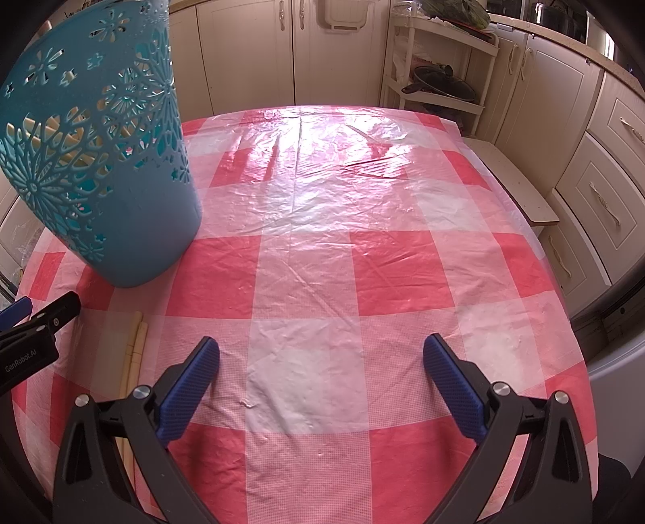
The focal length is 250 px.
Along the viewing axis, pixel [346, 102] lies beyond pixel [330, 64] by 6.2 in.
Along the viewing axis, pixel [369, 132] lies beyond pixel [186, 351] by 4.6 in.
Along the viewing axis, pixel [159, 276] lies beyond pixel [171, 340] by 0.9 in.
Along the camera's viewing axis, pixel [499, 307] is 4.7 in out.
